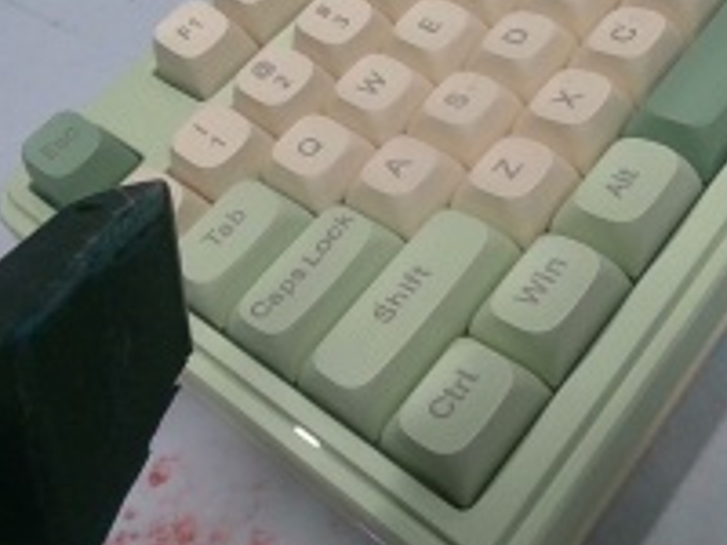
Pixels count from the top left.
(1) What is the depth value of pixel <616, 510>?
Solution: 12.9 cm
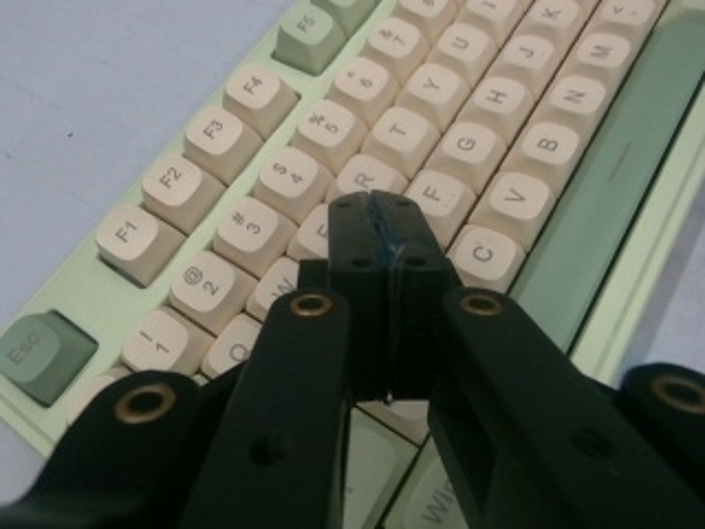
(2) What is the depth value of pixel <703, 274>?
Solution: 13.8 cm
